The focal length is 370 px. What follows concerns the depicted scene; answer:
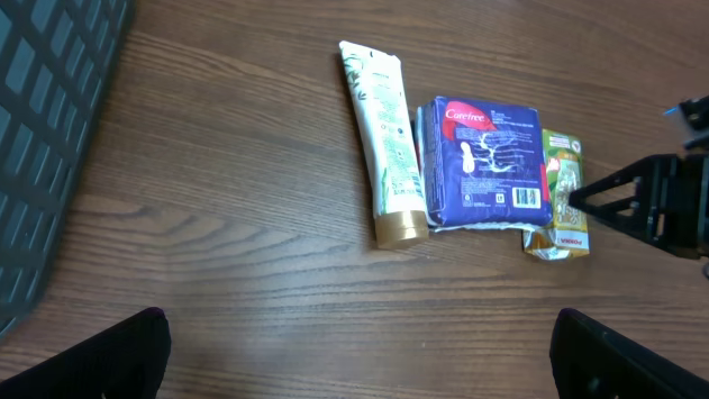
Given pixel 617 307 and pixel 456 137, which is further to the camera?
pixel 617 307

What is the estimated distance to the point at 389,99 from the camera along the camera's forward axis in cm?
36.0

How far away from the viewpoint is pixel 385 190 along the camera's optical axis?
0.325m

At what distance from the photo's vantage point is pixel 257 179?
1.112ft

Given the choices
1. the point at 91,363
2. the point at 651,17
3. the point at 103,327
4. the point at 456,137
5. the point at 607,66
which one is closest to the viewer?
the point at 91,363

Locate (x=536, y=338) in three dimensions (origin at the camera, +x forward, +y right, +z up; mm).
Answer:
(376, 189, -145)

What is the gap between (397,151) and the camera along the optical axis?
338mm

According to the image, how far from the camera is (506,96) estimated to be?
44.3 centimetres

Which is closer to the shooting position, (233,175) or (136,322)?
(136,322)

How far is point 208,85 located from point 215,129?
0.046 m

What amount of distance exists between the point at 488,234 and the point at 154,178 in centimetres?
33.0

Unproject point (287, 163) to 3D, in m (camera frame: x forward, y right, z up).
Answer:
(0.350, -0.064, 0.034)

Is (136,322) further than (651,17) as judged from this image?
No

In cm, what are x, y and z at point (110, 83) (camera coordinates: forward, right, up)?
(32.4, -21.8, 10.4)

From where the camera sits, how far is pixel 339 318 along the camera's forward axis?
12.97 inches

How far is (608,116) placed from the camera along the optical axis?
0.481m

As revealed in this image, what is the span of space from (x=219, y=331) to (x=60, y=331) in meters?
0.115

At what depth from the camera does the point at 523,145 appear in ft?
1.176

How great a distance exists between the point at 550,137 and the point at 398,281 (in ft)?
0.743

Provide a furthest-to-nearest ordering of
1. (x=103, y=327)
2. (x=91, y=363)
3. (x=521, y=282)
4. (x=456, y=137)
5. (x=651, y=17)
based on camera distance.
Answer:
1. (x=651, y=17)
2. (x=521, y=282)
3. (x=456, y=137)
4. (x=103, y=327)
5. (x=91, y=363)

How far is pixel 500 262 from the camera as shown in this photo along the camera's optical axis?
0.386m

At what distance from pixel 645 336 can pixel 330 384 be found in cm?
36.7

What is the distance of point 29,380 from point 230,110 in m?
0.316
